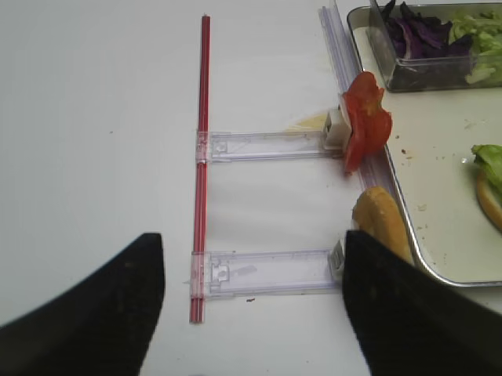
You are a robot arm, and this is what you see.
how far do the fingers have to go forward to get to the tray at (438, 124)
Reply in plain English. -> About 30.4 cm, forward only.
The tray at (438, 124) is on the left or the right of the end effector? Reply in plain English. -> Confirmed: right.
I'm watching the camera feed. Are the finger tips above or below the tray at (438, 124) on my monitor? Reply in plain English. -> The finger tips appear below the tray at (438, 124) in the photo.
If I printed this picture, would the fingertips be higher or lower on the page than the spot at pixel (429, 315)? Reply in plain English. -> In the picture, the fingertips appear higher than the spot at pixel (429, 315).
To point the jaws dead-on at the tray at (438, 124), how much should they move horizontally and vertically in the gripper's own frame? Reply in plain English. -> You'd move 20.4 cm to the right and 3.8 cm down.
